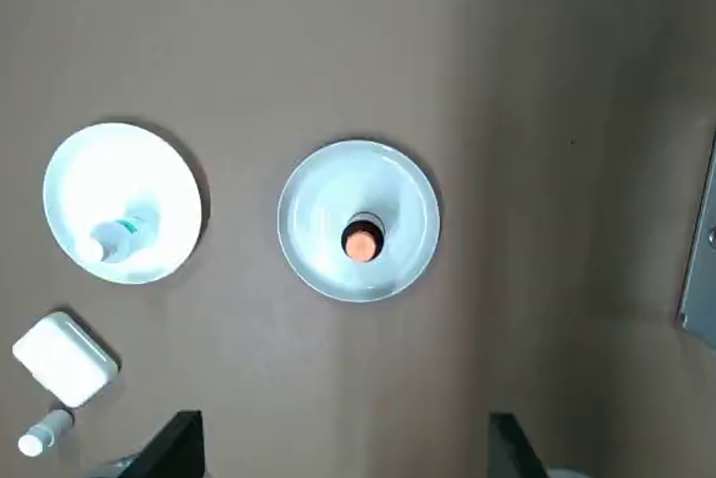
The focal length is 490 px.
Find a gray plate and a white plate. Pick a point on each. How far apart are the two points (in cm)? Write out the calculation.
Gray plate: pixel (402, 194), depth ~ 55.3 cm
White plate: pixel (160, 177), depth ~ 54.9 cm
Difference in the image plane ~ 27.6 cm
Depth difference = 55.3 - 54.9 = 0.4 cm
Distance = sqrt(difference in the image plane**2 + depth difference**2) = sqrt(27.6**2 + 0.4**2) = 27.6 cm
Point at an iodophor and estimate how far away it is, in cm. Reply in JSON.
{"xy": [362, 240], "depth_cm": 47.0}
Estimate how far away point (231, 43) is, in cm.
52.5
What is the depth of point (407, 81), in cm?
53.0
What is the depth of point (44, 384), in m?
0.598
